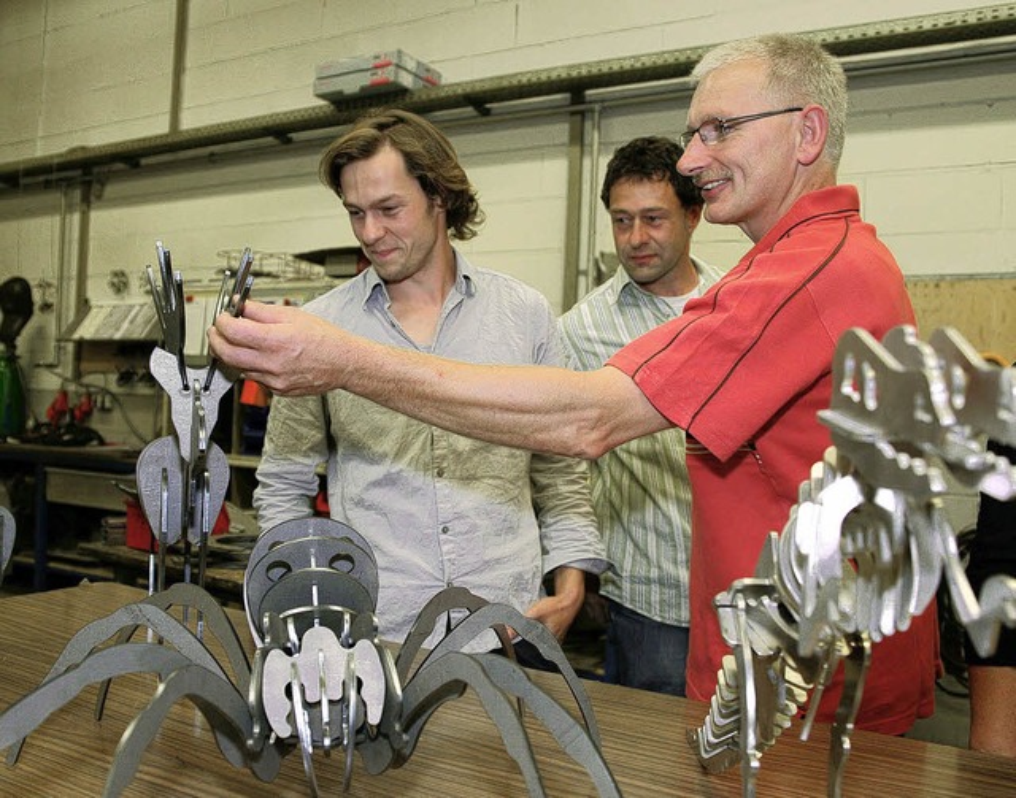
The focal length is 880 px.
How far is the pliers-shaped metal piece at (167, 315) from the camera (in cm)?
96.0
